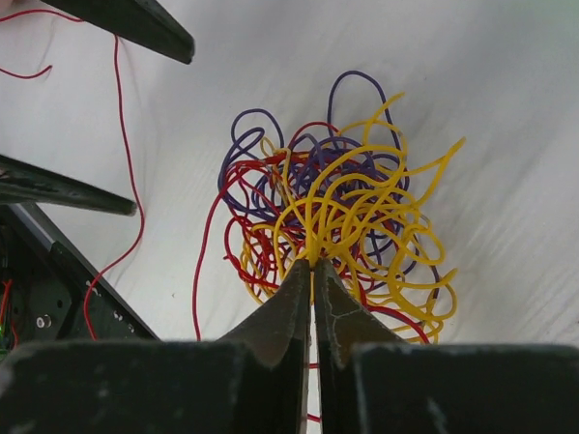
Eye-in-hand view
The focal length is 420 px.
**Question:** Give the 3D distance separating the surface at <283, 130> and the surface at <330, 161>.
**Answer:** 5.9 centimeters

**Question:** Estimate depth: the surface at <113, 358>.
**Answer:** 3.5 centimeters

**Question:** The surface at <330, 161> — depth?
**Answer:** 19.2 centimeters

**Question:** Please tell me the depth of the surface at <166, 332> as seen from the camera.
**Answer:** 28.9 centimeters

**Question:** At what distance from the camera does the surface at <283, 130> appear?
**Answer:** 24.2 centimeters

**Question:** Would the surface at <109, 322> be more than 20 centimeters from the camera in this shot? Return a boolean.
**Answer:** True

